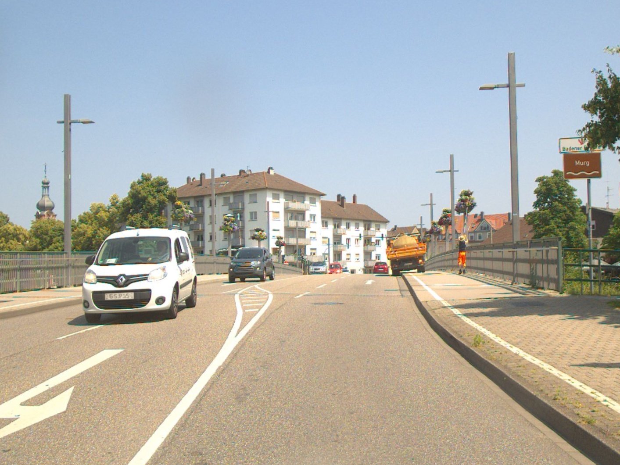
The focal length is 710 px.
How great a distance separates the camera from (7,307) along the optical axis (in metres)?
17.5

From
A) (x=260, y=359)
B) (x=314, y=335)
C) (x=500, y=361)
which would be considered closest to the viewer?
(x=500, y=361)

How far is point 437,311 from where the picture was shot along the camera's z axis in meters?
13.8

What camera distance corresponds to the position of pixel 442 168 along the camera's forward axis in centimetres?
4460

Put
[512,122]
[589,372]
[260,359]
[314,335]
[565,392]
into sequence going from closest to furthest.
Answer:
[565,392] → [589,372] → [260,359] → [314,335] → [512,122]

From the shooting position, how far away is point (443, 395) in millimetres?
6950

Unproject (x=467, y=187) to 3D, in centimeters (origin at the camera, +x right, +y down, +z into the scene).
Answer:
(813, -218, 3629)

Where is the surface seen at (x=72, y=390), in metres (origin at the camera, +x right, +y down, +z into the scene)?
(-2.35, 1.49, 7.07)

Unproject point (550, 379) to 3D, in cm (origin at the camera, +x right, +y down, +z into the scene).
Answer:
(240, 140, 700)

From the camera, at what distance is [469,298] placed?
53.0 ft

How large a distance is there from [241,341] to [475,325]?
12.4 feet

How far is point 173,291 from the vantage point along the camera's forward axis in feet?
46.7

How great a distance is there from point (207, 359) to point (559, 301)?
8.25m

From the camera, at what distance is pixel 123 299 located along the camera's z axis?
1399 centimetres

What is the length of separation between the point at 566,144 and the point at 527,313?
6.12 meters

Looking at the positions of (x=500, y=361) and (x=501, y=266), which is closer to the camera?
(x=500, y=361)

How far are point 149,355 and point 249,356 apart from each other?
4.29 ft

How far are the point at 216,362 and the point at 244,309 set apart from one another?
6859 mm

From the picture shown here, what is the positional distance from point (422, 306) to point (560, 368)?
871cm

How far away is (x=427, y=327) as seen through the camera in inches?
487

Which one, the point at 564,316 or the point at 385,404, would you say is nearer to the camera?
the point at 385,404

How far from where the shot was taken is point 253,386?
7.28 meters

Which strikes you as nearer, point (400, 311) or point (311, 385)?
point (311, 385)
